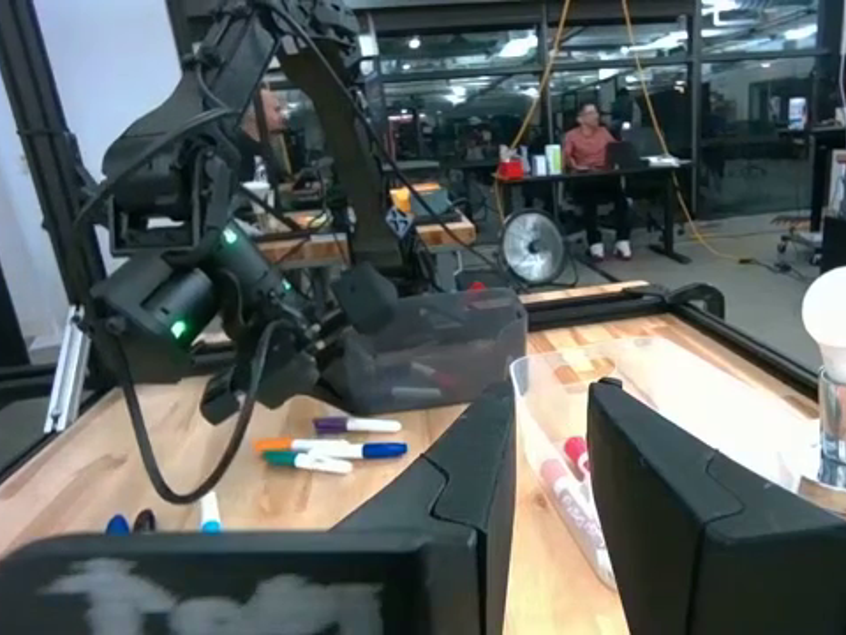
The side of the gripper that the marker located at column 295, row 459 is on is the left.
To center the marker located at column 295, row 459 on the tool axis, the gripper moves 19.1 centimetres to the left and 23.0 centimetres down.
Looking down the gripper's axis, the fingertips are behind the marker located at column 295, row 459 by 31.3 centimetres.
